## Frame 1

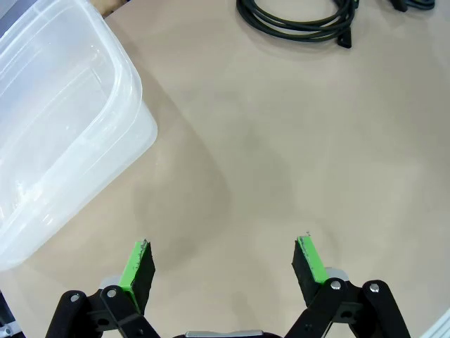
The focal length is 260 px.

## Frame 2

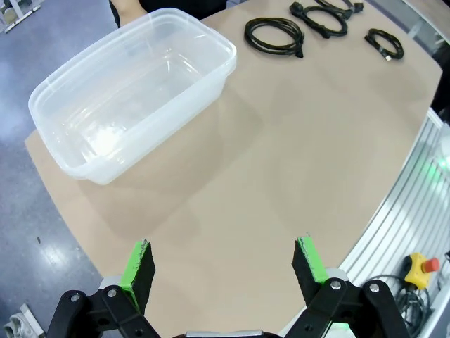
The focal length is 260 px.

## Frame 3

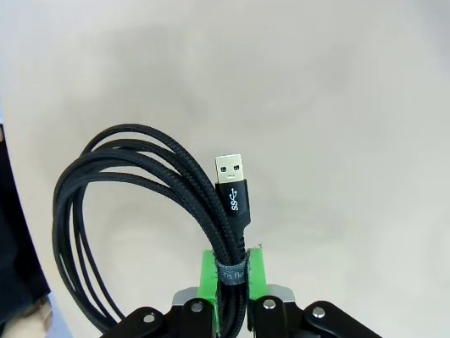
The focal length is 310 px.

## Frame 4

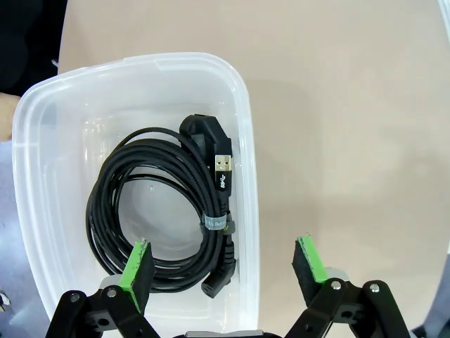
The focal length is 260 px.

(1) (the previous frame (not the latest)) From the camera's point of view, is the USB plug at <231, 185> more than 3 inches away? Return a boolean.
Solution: True
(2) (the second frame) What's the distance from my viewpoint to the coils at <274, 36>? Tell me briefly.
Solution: About 22.6 inches from the camera.
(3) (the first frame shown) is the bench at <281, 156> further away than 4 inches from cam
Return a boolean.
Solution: True
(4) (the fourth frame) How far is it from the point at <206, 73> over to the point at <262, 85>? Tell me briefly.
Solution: 4.8 inches or so.
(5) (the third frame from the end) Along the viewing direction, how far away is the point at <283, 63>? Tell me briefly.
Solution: 21.3 inches, roughly.
